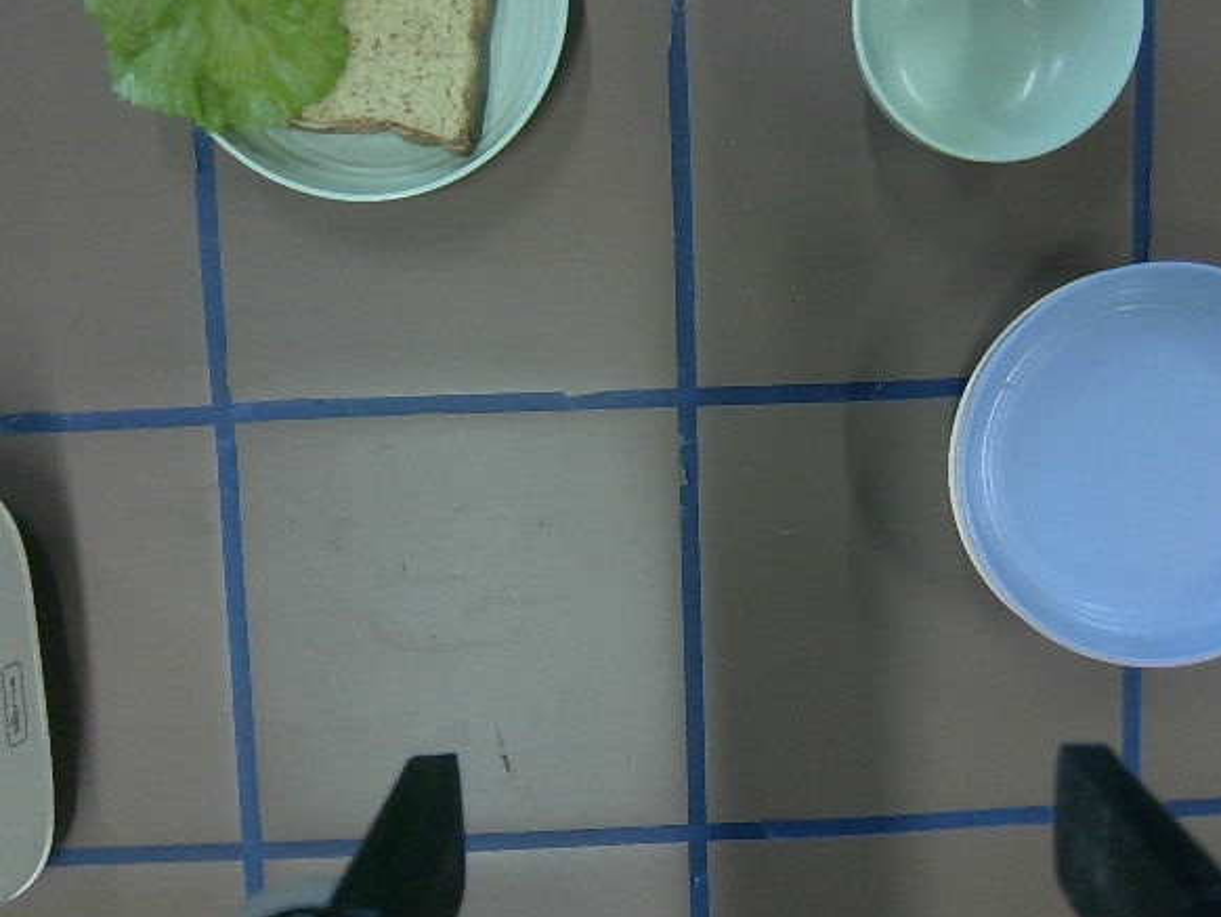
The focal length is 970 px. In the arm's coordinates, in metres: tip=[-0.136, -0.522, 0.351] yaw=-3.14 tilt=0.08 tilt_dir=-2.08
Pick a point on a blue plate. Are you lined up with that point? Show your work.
Blue plate: at (1148, 429)
Going straight down, the gripper lands at: (679, 505)
Error right in the picture: about 0.247 m
Error up in the picture: about 0.036 m
Picture right, in the arm's axes = (cos(yaw), sin(yaw)) = (cos(-3.14), sin(-3.14)) = (-1.000, -0.002)
Picture up, in the arm's axes = (-sin(yaw), cos(yaw)) = (0.002, -1.000)
Move = error right * picture right + error up * picture up = 0.247 * (-1.000, -0.002) + 0.036 * (0.002, -1.000) = (-0.247, -0.036) m
Target = tip + move = (-0.136, -0.522) + (-0.247, -0.036) = (-0.383, -0.558) m
Length of the move = sqrt((-0.247)^2 + (-0.036)^2) = 0.250 m
Lined up (within 0.02 m)? 0.250 >= 0.02, so no
